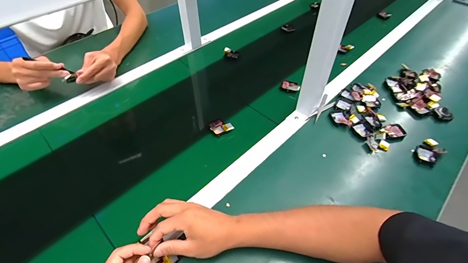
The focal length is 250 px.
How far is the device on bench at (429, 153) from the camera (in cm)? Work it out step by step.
Opposite edges: (418, 160), (438, 142)
True size ≈ 5.6 cm
Size in the image = √((438 - 418)² + (160 - 142)²) = 27 px
Distance = focal length · true size / size in the image = 250 · 5.6 / 27 = 51.9 cm
